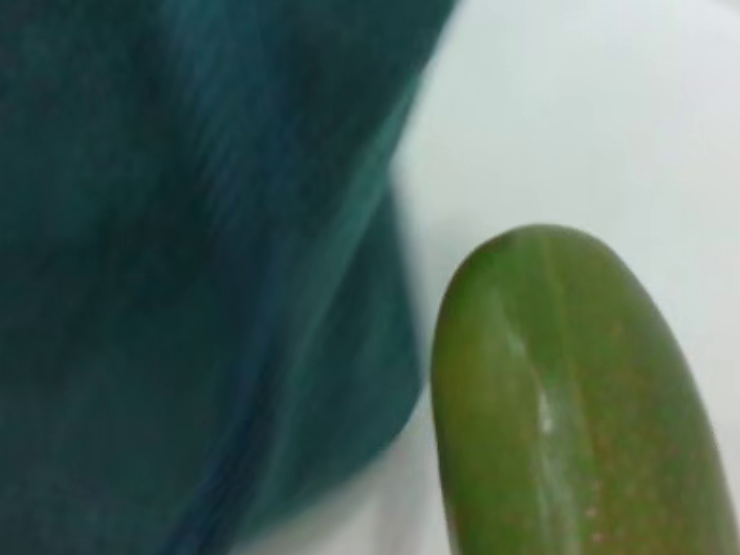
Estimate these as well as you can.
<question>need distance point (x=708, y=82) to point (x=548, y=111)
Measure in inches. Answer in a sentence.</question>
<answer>A straight line from point (x=708, y=82) to point (x=548, y=111) would be 2.4in long.</answer>
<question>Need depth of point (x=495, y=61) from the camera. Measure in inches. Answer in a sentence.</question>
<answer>The camera sees point (x=495, y=61) at a depth of 17.2in.</answer>
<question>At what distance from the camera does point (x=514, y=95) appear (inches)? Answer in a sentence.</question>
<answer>The photo places point (x=514, y=95) at a depth of 16.6in.</answer>
